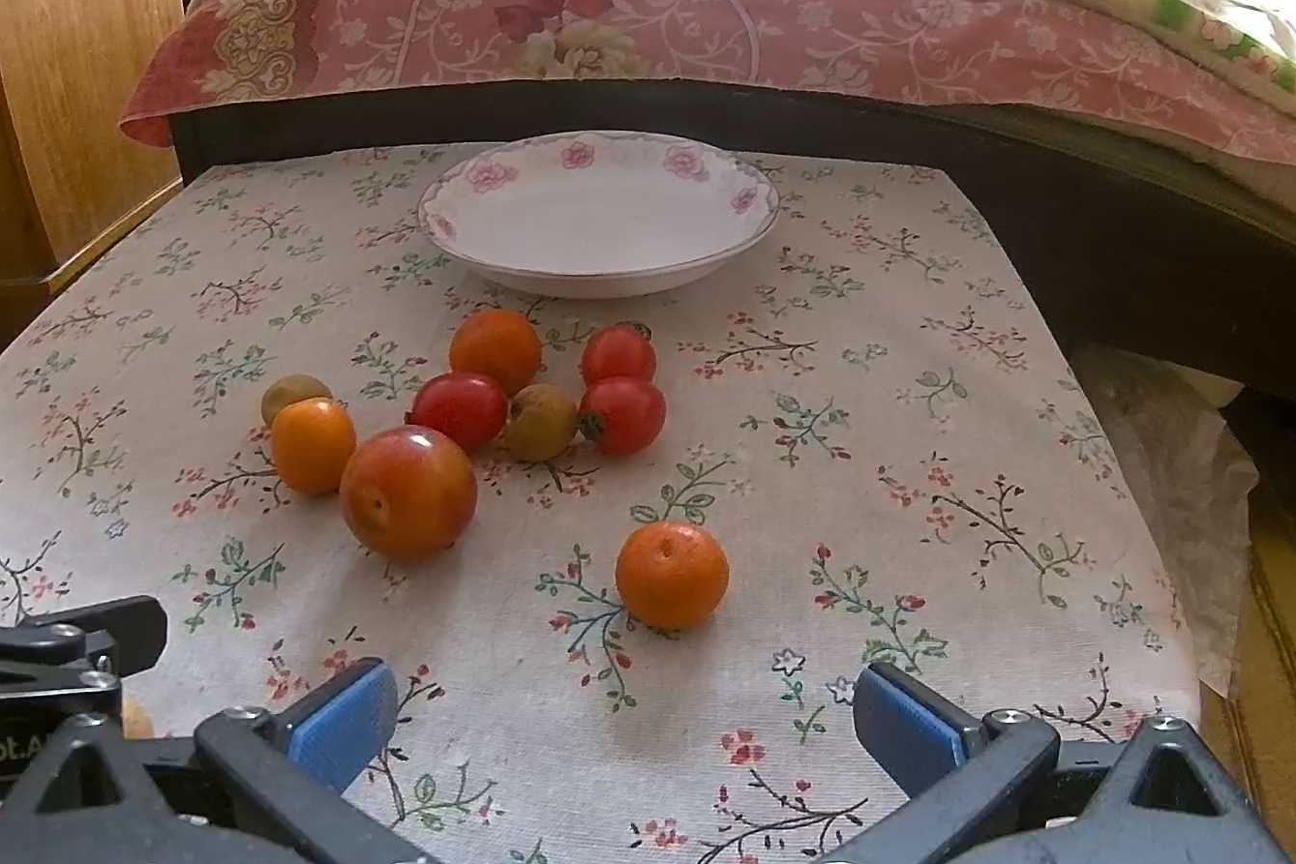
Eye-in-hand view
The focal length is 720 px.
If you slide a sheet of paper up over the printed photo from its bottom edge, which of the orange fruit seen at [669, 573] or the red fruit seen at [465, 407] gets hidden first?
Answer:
the orange fruit
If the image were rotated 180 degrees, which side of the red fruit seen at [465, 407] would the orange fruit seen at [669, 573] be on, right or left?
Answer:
left
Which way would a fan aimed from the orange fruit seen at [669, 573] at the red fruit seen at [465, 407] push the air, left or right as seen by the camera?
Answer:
left
